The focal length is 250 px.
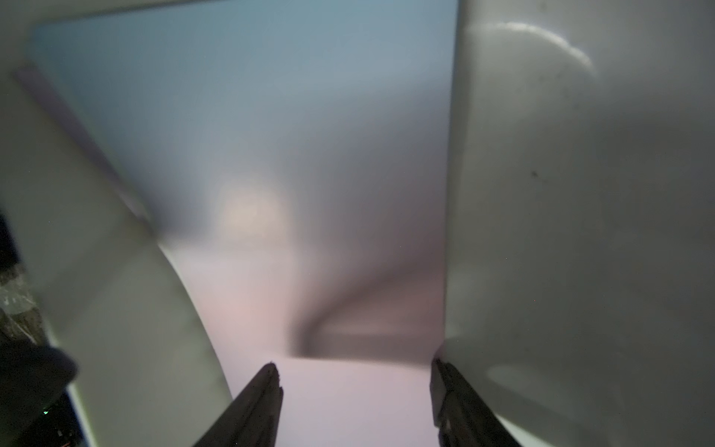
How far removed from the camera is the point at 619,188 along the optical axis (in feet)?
0.19

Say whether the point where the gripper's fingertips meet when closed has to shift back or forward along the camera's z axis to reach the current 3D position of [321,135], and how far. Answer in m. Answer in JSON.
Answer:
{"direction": "back", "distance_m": 0.030}

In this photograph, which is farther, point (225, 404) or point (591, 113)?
point (225, 404)

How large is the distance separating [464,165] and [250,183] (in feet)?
0.20

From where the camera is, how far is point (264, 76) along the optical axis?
0.201ft

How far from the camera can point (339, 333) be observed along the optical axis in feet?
0.33

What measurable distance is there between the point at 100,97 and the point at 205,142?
3.1cm

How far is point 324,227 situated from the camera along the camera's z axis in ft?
0.27

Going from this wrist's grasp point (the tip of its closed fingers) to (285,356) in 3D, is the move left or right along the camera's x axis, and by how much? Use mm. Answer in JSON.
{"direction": "left", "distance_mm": 31}

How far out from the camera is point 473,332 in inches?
3.41

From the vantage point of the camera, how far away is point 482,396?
8.8 cm

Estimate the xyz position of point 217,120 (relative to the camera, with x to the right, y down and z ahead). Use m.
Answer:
(-0.037, -0.028, 0.068)

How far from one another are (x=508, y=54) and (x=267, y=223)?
0.249 feet

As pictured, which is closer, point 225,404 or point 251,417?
point 251,417

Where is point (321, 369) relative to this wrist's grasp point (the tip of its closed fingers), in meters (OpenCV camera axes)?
(-0.014, 0.003, 0.009)

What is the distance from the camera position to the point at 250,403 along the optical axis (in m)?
0.07

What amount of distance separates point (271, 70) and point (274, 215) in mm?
37

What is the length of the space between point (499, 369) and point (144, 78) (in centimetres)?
13.3

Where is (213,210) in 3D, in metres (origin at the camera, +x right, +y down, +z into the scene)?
(-0.046, -0.006, 0.082)

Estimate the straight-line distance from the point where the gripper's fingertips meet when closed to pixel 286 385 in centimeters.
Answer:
4.1

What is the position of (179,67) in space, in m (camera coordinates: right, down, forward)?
(-0.044, -0.038, 0.063)

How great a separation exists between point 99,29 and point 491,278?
0.13m

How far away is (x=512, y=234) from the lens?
7.5cm

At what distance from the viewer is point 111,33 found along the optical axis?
62mm
